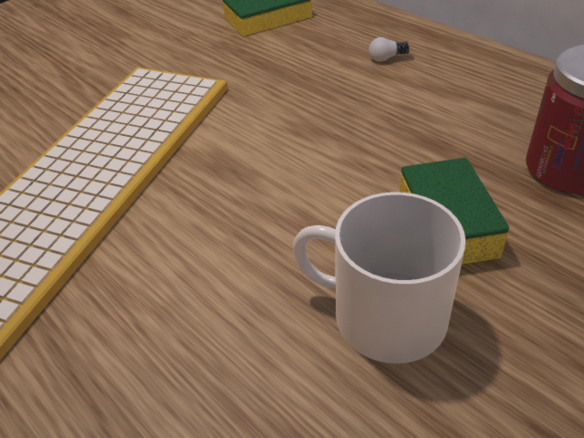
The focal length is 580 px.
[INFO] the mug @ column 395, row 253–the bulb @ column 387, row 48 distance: 35.7 centimeters.
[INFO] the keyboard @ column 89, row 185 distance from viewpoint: 57.9 centimeters.
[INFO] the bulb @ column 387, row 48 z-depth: 73.4 centimeters.
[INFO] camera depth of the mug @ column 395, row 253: 47.4 centimeters.
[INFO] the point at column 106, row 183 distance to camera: 58.4 centimeters.
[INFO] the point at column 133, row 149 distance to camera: 62.2 centimeters.
